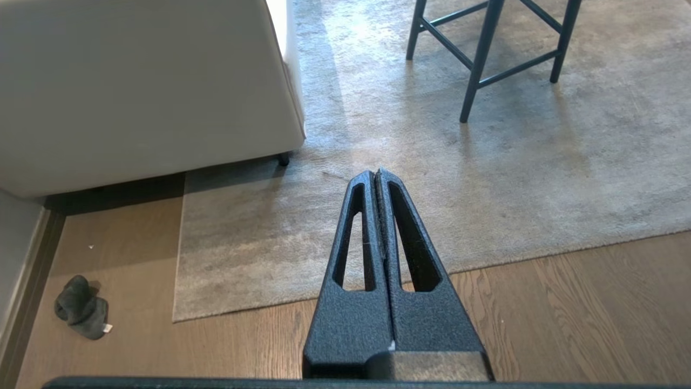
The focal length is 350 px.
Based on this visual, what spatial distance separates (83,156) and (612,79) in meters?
1.67

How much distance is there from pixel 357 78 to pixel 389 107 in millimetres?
194

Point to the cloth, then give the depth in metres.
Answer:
[81, 308], 0.943 metres

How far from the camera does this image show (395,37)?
1.42 m

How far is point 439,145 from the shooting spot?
113.7 cm

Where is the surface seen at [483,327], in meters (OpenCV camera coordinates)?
(0.338, 0.319, 0.864)

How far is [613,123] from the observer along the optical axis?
112.6cm

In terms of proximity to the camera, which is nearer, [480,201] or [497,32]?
[480,201]

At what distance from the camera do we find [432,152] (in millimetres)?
1127

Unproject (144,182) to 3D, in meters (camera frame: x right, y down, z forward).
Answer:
(-0.688, -0.053, 1.178)

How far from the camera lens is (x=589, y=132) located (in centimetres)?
111.6

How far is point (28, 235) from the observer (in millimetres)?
1020

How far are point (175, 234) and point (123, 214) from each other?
21.5cm

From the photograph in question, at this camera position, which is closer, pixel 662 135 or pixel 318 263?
pixel 318 263

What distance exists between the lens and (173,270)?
3.331ft

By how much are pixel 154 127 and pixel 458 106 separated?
3.099 ft

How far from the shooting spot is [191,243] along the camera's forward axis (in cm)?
104.6
